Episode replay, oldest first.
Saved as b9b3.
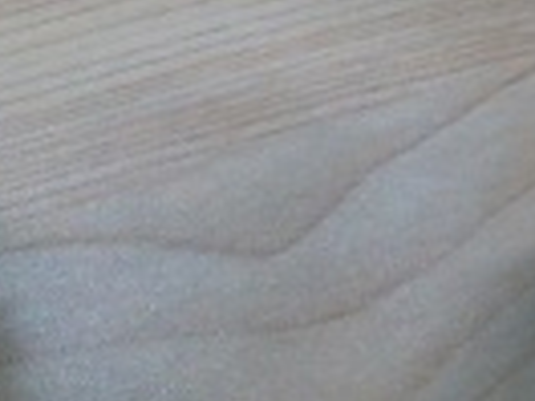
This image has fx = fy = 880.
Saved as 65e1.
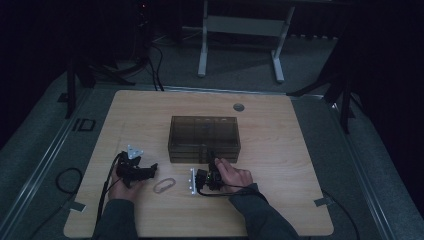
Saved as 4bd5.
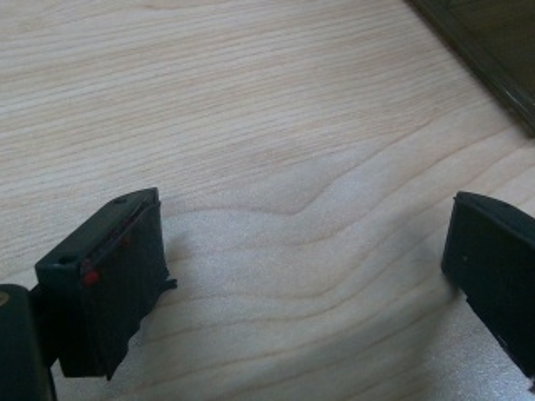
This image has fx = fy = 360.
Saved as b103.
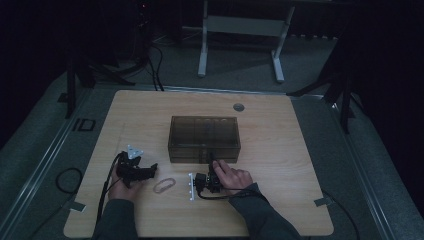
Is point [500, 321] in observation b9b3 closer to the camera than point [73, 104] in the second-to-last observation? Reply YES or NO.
YES
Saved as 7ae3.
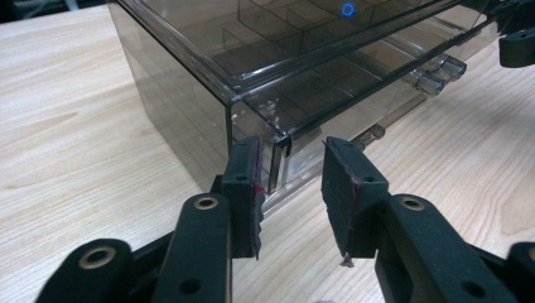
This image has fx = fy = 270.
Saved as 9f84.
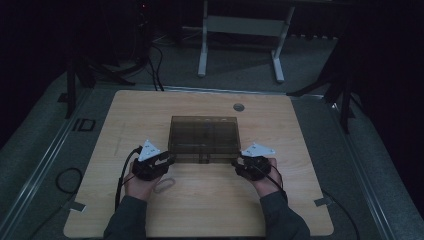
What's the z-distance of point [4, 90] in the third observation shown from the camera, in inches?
about 5.1 inches
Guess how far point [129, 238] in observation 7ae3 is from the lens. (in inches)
about 6.5 inches
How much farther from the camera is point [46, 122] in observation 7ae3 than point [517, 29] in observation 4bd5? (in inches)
4.2 inches
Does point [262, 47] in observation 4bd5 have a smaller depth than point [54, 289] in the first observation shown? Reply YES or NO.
NO
